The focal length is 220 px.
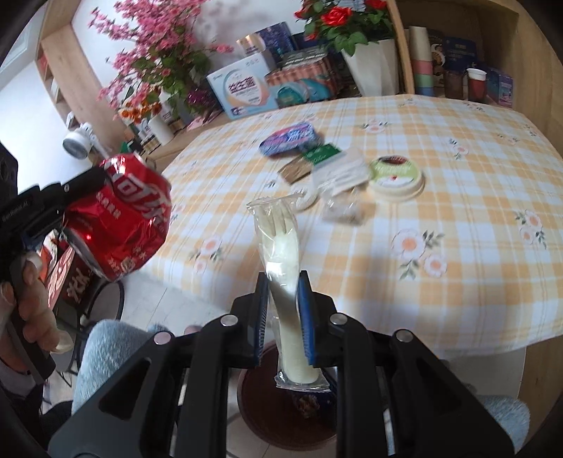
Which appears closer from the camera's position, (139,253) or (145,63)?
(139,253)

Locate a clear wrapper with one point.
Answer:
(279,243)

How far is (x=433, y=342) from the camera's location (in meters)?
0.141

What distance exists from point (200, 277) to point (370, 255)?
0.223 m

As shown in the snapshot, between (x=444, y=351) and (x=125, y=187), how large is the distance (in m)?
0.311

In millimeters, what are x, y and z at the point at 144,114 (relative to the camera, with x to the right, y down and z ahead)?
(-813, -657, 966)

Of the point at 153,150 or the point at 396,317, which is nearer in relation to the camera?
the point at 396,317

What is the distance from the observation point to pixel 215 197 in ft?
1.300

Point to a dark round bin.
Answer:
(282, 416)

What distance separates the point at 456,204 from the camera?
0.676ft

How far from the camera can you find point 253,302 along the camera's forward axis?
3.63 inches

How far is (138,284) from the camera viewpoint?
1.091m

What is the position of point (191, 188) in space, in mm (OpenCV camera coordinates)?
(-207, -85, 464)

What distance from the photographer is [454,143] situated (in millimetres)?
270

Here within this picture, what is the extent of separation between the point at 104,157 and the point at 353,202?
1.850 metres

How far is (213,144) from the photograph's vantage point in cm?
61.4

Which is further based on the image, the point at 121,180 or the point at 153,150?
the point at 153,150

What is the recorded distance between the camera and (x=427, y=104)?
0.383 metres

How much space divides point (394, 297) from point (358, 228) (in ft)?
0.310
